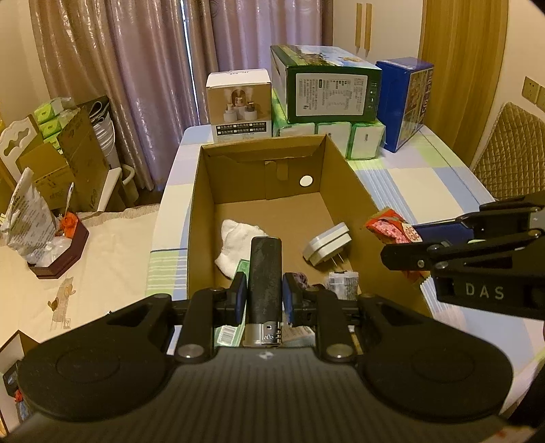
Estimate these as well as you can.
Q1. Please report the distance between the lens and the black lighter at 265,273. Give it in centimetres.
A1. 15.4 cm.

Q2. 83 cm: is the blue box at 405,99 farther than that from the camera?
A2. No.

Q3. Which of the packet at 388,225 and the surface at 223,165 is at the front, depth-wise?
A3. The packet at 388,225.

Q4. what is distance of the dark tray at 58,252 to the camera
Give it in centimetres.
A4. 66.5 cm.

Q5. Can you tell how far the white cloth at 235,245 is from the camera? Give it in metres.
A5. 0.358 m.

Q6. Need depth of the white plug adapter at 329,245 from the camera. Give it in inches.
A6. 13.2 in.

